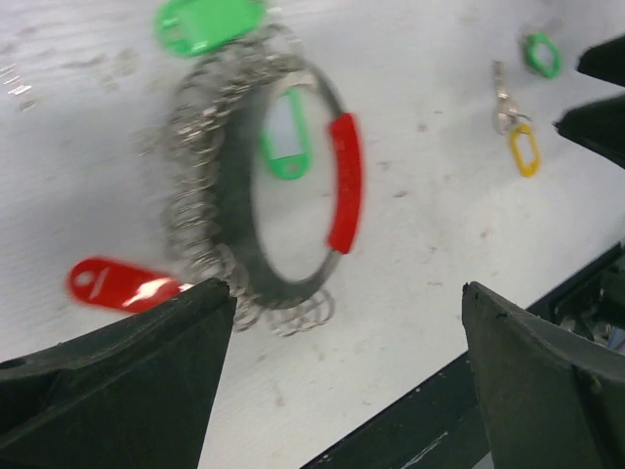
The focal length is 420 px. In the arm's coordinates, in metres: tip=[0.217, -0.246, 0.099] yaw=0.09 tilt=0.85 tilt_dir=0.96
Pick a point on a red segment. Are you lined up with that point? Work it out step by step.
Red segment: pixel (342, 127)
Going straight down, the gripper lands at: (247, 234)
Gap right in the picture ≈ 0.056 m
Gap up in the picture ≈ 0.053 m
Picture right, in the arm's axes = (cos(yaw), sin(yaw)) = (cos(0.09), sin(0.09)) = (0.996, 0.090)
Picture up, in the arm's axes = (-sin(yaw), cos(yaw)) = (-0.090, 0.996)
Move = gap right × picture right + gap up × picture up = 0.056 × (0.996, 0.090) + 0.053 × (-0.090, 0.996) = (0.051, 0.058) m
Target = tip + move = (0.217, -0.246) + (0.051, 0.058) = (0.268, -0.188) m
Length of the move = √(0.051² + 0.058²) = 0.077 m
Lined up (within 0.02 m)? 0.077 ≥ 0.02, so no
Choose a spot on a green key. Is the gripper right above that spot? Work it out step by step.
Green key: pixel (198, 24)
Going straight down, the gripper lands at: (247, 234)
Gap right in the picture ≈ -0.017 m
Gap up in the picture ≈ 0.097 m
Picture right, in the arm's axes = (cos(yaw), sin(yaw)) = (cos(0.09), sin(0.09)) = (0.996, 0.090)
Picture up, in the arm's axes = (-sin(yaw), cos(yaw)) = (-0.090, 0.996)
Move = gap right × picture right + gap up × picture up = -0.017 × (0.996, 0.090) + 0.097 × (-0.090, 0.996) = (-0.026, 0.095) m
Target = tip + move = (0.217, -0.246) + (-0.026, 0.095) = (0.191, -0.151) m
Length of the move = √((-0.026)² + 0.095²) = 0.098 m
Lined up (within 0.02 m)? 0.098 ≥ 0.02, so no
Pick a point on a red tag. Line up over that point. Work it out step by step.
Red tag: pixel (109, 283)
Going straight down, the gripper lands at: (247, 234)
Gap right in the picture ≈ -0.065 m
Gap up in the picture ≈ -0.013 m
Picture right, in the arm's axes = (cos(yaw), sin(yaw)) = (cos(0.09), sin(0.09)) = (0.996, 0.090)
Picture up, in the arm's axes = (-sin(yaw), cos(yaw)) = (-0.090, 0.996)
Move = gap right × picture right + gap up × picture up = -0.065 × (0.996, 0.090) + (-0.013) × (-0.090, 0.996) = (-0.064, -0.019) m
Target = tip + move = (0.217, -0.246) + (-0.064, -0.019) = (0.153, -0.265) m
Length of the move = √((-0.064)² + (-0.019)²) = 0.067 m
Lined up already (within 0.02 m)? 0.067 ≥ 0.02, so no
